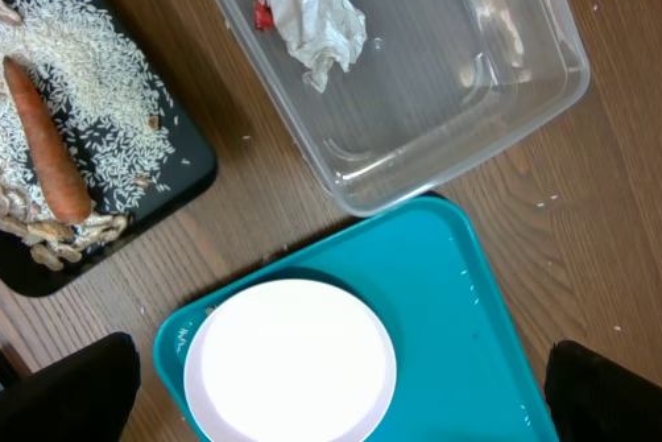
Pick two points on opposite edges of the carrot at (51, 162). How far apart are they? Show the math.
Actual size ≈ 12.3 cm
Endpoints: (4, 68), (80, 221)
Apparent size = √((80 - 4)² + (221 - 68)²) = 171 px
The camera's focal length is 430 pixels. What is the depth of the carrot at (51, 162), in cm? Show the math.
Distance = focal length · actual size / apparent size = 430 · 12.3 / 171 = 30.9 cm
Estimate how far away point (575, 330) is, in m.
0.432
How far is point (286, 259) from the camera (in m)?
0.362
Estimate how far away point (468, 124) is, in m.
0.374
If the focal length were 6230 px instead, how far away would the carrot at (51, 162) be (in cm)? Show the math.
Distance = focal length · actual size / apparent size = 6230 · 12.3 / 171 = 448.1 cm
